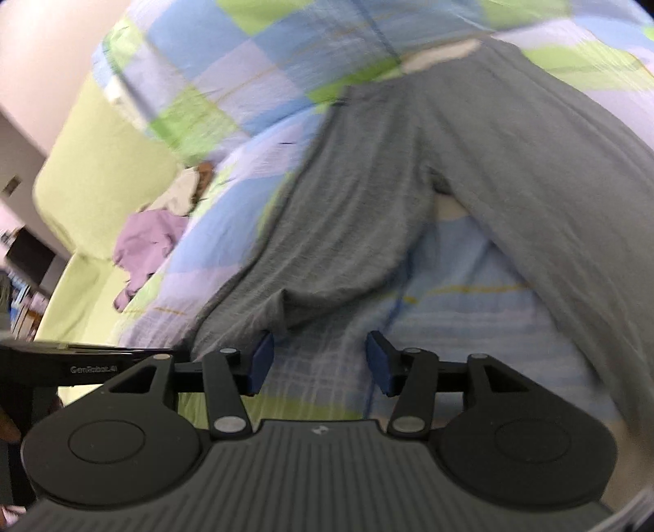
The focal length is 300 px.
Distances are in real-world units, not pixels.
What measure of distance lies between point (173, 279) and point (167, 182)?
387 millimetres

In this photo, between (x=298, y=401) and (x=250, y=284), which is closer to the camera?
(x=298, y=401)

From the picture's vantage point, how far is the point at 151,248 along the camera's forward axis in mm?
595

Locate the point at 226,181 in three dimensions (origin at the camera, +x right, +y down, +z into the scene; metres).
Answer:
(-0.165, -0.153, 0.513)

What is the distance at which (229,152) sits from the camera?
1.973ft

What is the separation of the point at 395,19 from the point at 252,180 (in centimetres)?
33.8

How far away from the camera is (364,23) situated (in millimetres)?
350

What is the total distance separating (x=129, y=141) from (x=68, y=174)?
12.13 inches

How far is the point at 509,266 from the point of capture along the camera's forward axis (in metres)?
0.15

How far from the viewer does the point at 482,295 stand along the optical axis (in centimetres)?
15.1

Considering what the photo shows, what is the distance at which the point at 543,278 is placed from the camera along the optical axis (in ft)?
0.43

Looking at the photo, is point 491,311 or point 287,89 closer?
point 491,311

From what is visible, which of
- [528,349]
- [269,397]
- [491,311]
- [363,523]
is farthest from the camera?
[269,397]

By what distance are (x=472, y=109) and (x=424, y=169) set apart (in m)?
0.10

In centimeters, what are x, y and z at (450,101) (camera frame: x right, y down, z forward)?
(14.4, -18.1, 27.7)

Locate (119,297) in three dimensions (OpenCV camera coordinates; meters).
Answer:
(-0.460, 0.072, 0.590)

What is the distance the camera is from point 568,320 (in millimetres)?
109

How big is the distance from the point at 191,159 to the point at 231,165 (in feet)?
0.41

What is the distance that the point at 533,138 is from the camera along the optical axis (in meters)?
0.19

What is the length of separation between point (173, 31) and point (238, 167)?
0.30 meters

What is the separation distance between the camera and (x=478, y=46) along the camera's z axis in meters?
0.33

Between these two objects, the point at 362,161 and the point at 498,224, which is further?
the point at 362,161

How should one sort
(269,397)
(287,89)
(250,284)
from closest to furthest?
(269,397)
(250,284)
(287,89)
